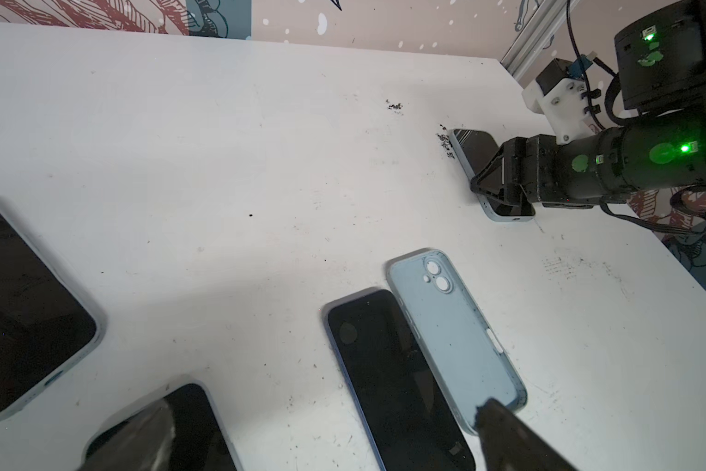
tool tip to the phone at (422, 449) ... 18.3 cm
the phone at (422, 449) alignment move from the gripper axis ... right by 7.4 cm; down by 14.9 cm
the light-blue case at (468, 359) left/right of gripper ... right
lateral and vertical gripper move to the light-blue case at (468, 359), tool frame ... right by 13.3 cm; down by 13.5 cm
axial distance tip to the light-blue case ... 14.5 cm
